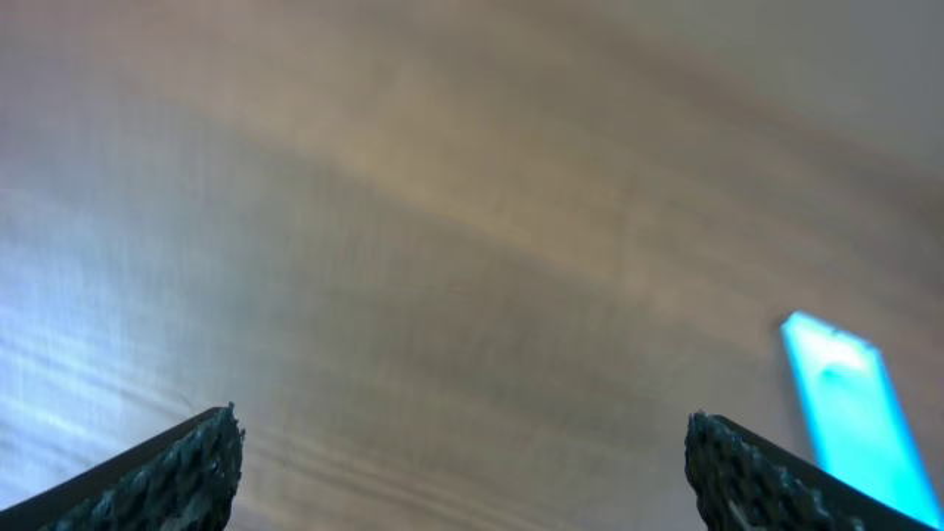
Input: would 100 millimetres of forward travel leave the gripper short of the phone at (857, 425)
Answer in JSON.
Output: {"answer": true}
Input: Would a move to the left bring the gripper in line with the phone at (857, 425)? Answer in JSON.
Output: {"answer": false}
